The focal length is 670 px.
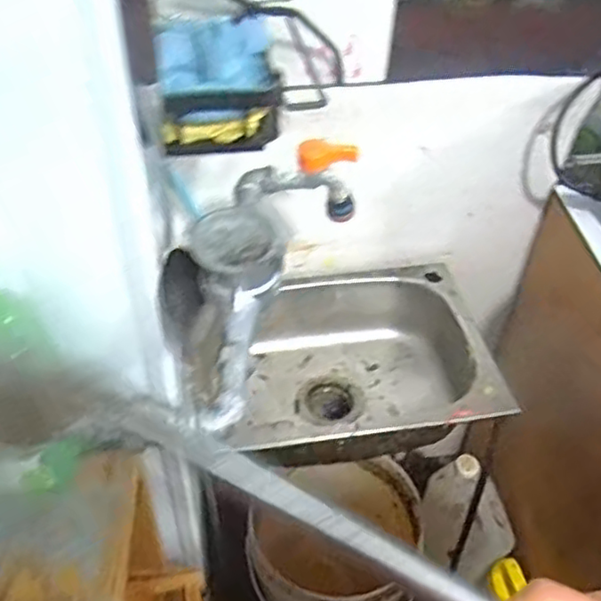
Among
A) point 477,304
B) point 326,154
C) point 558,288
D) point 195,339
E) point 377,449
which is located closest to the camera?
point 195,339

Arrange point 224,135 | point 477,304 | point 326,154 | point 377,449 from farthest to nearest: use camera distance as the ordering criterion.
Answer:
point 477,304
point 377,449
point 326,154
point 224,135

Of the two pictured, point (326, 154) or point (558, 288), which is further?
point (558, 288)

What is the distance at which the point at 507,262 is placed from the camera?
118.2cm

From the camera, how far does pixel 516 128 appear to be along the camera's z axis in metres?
1.028

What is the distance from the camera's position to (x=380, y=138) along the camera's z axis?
103.5 cm

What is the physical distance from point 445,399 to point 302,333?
0.272 meters

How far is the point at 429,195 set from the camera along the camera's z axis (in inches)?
43.57

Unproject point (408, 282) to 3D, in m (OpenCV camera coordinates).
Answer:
(0.184, -0.031, 1.154)

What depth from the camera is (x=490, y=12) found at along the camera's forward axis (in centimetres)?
130.2

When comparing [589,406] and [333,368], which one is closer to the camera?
[589,406]

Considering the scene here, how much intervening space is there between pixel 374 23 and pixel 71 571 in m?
0.729

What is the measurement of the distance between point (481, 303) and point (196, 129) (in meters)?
0.772

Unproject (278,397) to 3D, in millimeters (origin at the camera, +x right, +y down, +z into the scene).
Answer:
(-37, 164, 1132)

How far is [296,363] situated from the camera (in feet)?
3.918

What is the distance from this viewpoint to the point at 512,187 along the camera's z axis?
109.9cm

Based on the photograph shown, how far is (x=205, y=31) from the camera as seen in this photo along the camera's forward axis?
1.911ft

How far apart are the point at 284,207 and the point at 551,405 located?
55.3 centimetres

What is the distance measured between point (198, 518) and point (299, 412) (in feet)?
0.801

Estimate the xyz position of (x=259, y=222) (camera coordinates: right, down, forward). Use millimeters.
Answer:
(-40, -75, 650)

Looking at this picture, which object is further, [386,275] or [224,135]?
[386,275]

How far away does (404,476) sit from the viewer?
121.4 cm

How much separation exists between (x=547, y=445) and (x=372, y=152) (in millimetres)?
581
